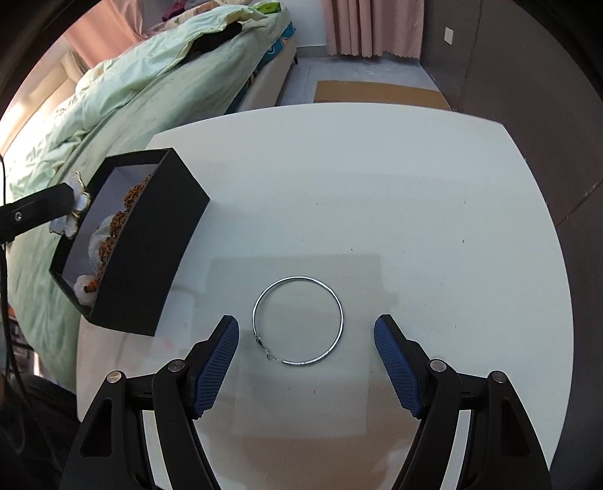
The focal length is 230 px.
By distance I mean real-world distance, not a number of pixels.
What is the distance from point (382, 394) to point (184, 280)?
143 mm

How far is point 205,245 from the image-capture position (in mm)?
153

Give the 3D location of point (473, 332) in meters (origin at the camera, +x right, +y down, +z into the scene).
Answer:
(0.099, 0.042, 0.104)

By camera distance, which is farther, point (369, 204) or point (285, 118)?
point (285, 118)

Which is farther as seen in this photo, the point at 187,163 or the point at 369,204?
the point at 187,163

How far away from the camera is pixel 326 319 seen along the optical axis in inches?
4.84

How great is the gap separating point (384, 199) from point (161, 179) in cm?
14.5

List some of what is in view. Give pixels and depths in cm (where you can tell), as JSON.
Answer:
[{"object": "white bench", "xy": [377, 169], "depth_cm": 15.4}, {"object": "thin silver hoop", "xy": [298, 320]}]

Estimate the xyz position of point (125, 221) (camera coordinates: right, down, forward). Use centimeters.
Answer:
(-10.0, -2.2, 10.1)

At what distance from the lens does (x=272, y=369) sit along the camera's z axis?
117 mm

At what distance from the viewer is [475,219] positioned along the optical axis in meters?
0.128

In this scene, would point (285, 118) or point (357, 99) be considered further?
point (357, 99)

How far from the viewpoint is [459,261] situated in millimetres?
121

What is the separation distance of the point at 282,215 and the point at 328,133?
0.291ft

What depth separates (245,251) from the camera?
5.75 inches

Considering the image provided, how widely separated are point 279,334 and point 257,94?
72.4cm

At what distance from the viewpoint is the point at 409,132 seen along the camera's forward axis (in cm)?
16.5

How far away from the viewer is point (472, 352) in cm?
9.9
